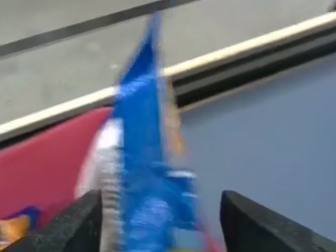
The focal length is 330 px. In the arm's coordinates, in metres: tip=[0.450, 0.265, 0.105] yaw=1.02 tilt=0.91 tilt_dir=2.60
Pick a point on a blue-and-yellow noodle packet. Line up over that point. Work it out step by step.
Blue-and-yellow noodle packet: pixel (145, 195)
Spot straight below the gripper: (162, 204)
Error right in the image ~ -0.006 m
Error up in the image ~ -0.002 m
Image right, in the arm's axes = (cos(yaw), sin(yaw)) = (cos(1.02), sin(1.02)) = (0.523, 0.852)
Image up, in the arm's axes = (-sin(yaw), cos(yaw)) = (-0.852, 0.523)
Move = error right * image right + error up * image up = -0.006 * (0.523, 0.852) + (-0.002) * (-0.852, 0.523) = (-0.001, -0.006) m
Goal = tip + move = (0.450, 0.265) + (-0.001, -0.006) = (0.449, 0.259) m
Distance to move = sqrt((-0.001)**2 + (-0.006)**2) = 0.006 m
Lined up to begin with (within 0.02 m)? 0.006 < 0.02, so yes
